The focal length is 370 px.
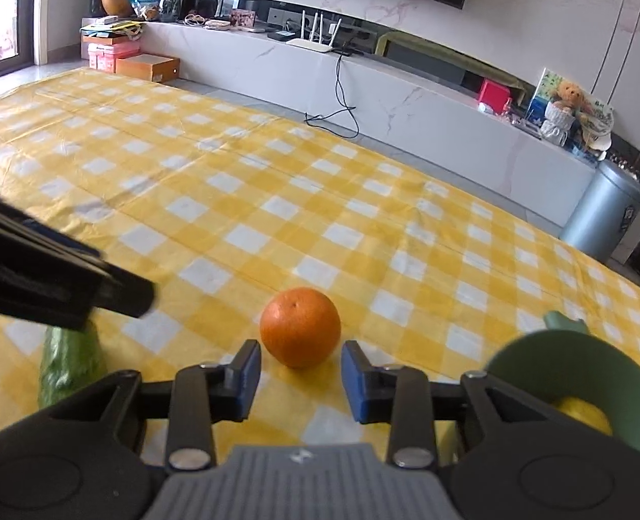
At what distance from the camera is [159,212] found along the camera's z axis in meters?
0.30

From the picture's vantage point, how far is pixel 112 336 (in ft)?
0.68

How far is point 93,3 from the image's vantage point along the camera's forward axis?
1.77 metres

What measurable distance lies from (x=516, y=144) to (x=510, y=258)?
1303 mm

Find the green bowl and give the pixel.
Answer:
[634,390]

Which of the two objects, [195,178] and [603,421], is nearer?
[603,421]

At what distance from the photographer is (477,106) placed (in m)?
1.46

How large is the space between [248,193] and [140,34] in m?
2.08

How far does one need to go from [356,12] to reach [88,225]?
1797mm

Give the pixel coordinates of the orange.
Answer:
(300, 326)

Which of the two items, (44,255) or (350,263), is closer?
(44,255)

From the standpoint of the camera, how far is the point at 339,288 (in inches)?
11.19

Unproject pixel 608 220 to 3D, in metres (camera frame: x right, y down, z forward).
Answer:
(1.115, -0.151, 1.157)

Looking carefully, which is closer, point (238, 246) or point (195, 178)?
point (238, 246)

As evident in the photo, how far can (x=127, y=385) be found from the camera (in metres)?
0.08

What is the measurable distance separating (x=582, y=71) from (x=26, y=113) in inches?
78.09

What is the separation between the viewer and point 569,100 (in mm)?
1338

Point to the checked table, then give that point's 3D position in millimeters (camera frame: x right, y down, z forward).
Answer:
[216,181], at (-100, -77, 358)

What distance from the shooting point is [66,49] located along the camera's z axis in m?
1.97

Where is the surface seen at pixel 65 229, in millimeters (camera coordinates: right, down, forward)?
(-205, -25, 259)

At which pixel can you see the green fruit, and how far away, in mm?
(66, 364), 146 mm
